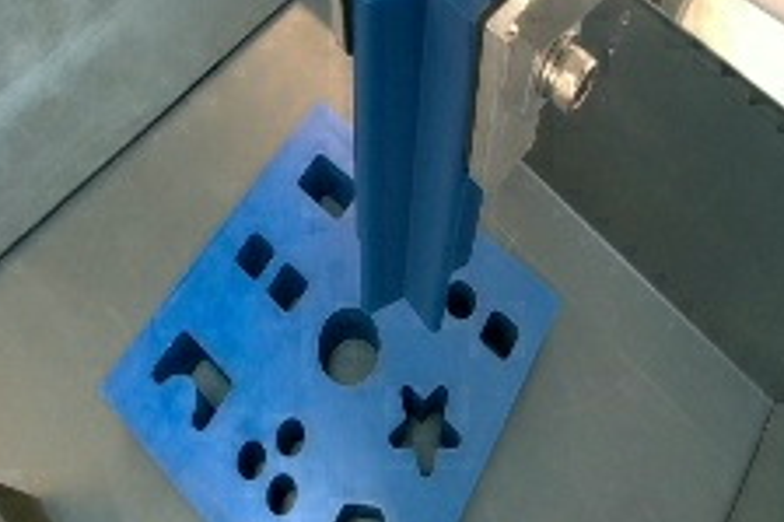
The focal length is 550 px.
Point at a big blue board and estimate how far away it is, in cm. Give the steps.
Location: (295, 422)
Endpoints: (190, 274), (467, 494)
Apparent span = √((467 - 190)² + (494 - 274)²) = 354 px
Physical span ≈ 22.4 cm
Depth = focal length × physical span / apparent span = 550 × 22.4 / 354 = 34.8 cm
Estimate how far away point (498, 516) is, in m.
0.382
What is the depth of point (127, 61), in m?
0.490
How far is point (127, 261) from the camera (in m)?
0.453
